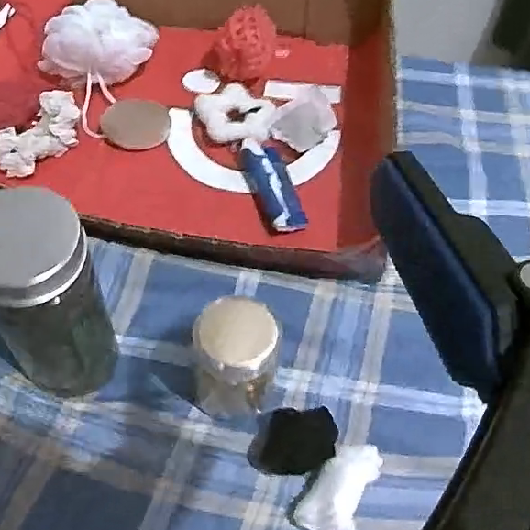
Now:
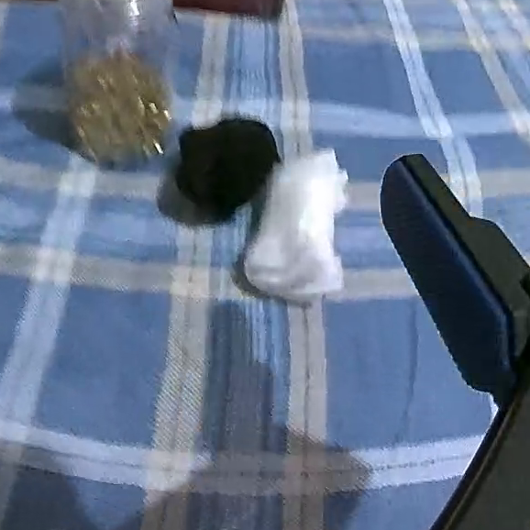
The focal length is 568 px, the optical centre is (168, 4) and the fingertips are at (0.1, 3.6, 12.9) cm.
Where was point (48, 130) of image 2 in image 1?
[176, 384]
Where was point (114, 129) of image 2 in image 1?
[225, 406]
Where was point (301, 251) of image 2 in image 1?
[329, 518]
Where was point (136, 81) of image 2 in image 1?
[249, 384]
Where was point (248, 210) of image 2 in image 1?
[306, 477]
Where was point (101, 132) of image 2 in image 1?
[216, 401]
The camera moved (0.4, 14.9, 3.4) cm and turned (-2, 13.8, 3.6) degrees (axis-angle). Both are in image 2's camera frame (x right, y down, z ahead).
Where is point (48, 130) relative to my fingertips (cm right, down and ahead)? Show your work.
In image 1: (176, 384)
Lens distortion: too large to triangulate
Depth by eye ≈ 23.2 cm
Right of the camera ≈ -5.1 cm
Down from the camera ≈ 5.3 cm
From the fingertips = (right, down, depth) - fingertips = (-5.1, 5.3, 23.2) - (0.1, 3.6, 12.9) = (-5.2, 1.7, 10.3) cm
Is that point where the fingertips would close? no
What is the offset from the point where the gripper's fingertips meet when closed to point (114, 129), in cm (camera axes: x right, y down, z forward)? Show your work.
In image 1: (225, 406)
Lens distortion: too large to triangulate
Depth by eye ≈ 20.9 cm
Right of the camera = (x - centre x) * depth / focal length = (114 - 168) * 20.9 / 568 = -2.0 cm
Down from the camera = (y - centre y) * depth / focal length = (129 - 4) * 20.9 / 568 = 4.6 cm
From the fingertips = (right, down, depth) - fingertips = (-2.0, 4.6, 20.9) - (0.1, 3.6, 12.9) = (-2.1, 1.0, 8.0) cm
Is that point where the fingertips would close? no
